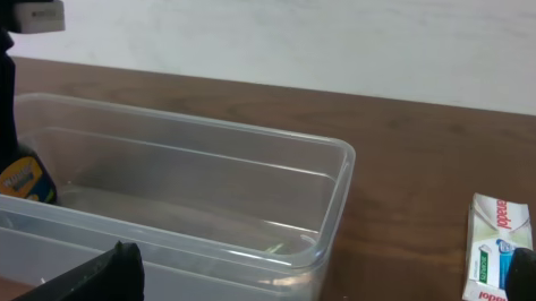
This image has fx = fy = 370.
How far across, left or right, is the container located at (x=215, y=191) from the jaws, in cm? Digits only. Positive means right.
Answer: -10.4
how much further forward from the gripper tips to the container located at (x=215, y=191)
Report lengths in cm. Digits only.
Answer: 22.5
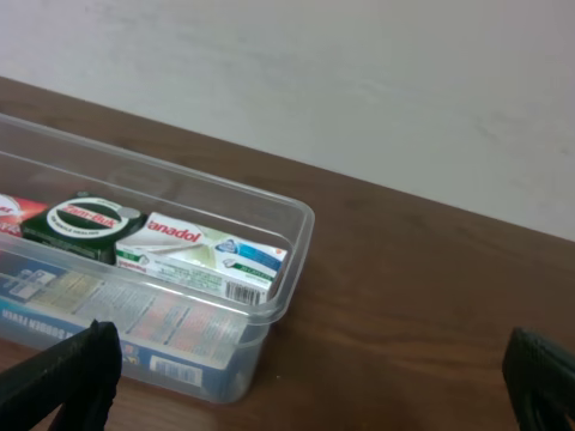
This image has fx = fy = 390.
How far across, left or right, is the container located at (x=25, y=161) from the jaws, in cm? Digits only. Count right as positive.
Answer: -24.4
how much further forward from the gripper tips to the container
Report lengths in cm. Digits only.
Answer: 24.3
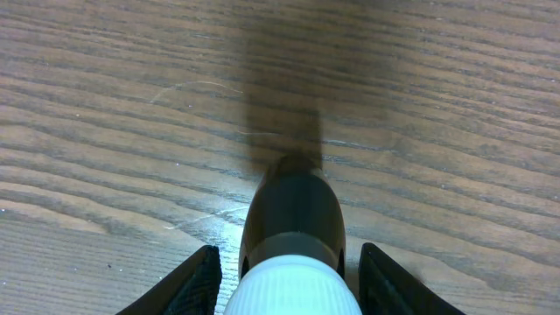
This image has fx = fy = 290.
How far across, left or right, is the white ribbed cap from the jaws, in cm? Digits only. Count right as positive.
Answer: +0.3
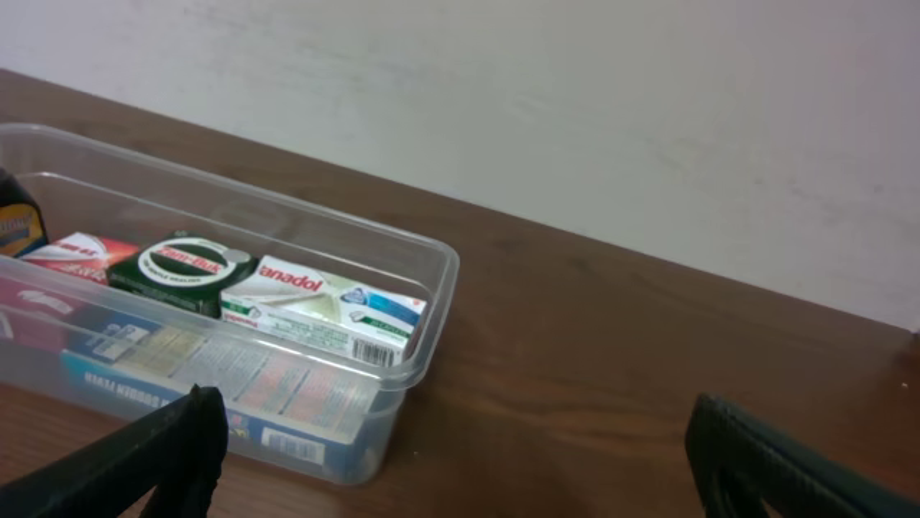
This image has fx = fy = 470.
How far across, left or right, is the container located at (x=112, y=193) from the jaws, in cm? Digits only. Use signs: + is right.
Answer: -24.5
